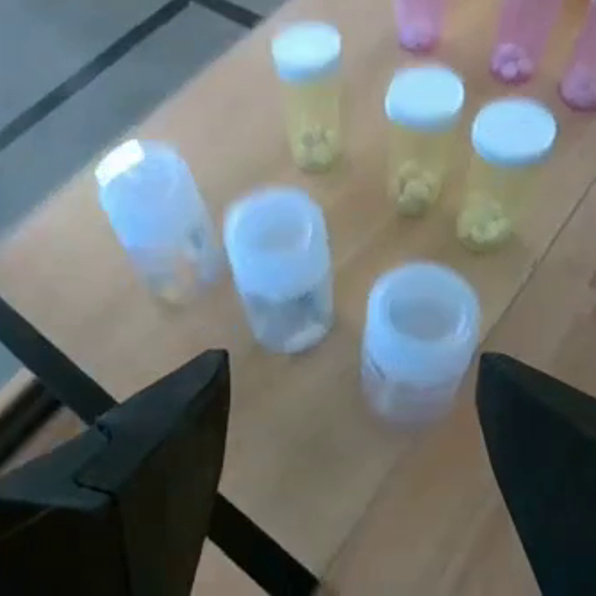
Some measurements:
So, is the white cap near (x=425, y=90) currently left of my fingers? (yes/no)
no
If a person nudged the pale yellow bottle near (x=513, y=129) into line with the gripper, toward which side of the image would they nudge it?
left
With this view, which vertical direction should the gripper go to avoid bumping into the pale yellow bottle near (x=513, y=129)?
down
